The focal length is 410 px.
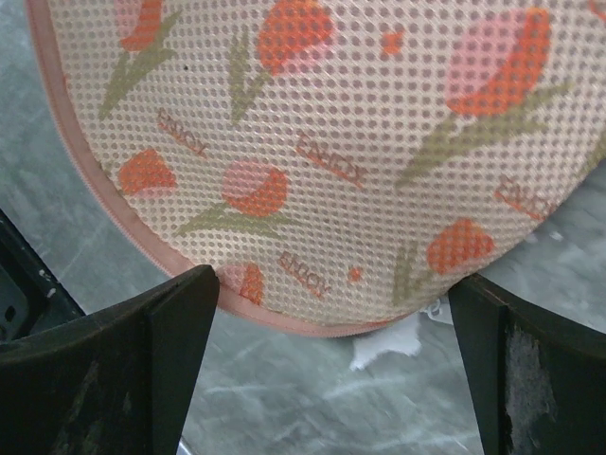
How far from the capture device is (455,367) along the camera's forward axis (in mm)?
158

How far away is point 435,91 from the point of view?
0.343 ft

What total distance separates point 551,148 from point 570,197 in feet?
0.140

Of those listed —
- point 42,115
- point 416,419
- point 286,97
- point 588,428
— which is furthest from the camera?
point 42,115

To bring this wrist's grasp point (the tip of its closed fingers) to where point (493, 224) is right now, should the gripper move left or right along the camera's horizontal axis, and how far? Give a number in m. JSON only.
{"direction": "right", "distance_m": 0.044}

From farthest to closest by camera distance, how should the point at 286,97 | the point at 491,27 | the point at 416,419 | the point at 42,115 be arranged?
1. the point at 42,115
2. the point at 416,419
3. the point at 286,97
4. the point at 491,27

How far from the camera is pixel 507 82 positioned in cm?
9.9

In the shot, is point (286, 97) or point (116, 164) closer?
point (286, 97)

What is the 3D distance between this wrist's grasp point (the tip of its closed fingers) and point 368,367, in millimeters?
52

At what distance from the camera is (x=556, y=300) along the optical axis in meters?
0.140

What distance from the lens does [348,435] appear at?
182 millimetres

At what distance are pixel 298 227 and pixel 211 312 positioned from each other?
0.043 m

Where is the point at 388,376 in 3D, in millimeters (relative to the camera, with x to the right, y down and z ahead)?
(36, 63, 170)

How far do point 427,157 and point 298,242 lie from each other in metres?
0.050

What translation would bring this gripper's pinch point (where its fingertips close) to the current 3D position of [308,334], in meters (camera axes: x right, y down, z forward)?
(-0.009, 0.021, 0.002)

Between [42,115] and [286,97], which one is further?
[42,115]

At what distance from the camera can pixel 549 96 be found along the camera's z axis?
0.323ft

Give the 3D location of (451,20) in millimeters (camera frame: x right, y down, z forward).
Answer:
(37, -52, 99)

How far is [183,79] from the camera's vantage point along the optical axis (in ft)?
0.424

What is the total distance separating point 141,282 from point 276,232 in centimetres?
11.6

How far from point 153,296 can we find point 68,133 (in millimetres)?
75

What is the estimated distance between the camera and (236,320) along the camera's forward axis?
200 millimetres

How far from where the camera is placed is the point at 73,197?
23.5 centimetres

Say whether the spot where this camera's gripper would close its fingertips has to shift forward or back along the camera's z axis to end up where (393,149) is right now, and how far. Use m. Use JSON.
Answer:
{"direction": "back", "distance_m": 0.037}

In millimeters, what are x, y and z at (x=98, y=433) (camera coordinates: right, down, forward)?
(-39, 40, 83)

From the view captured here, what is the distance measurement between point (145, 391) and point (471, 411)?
0.406 feet
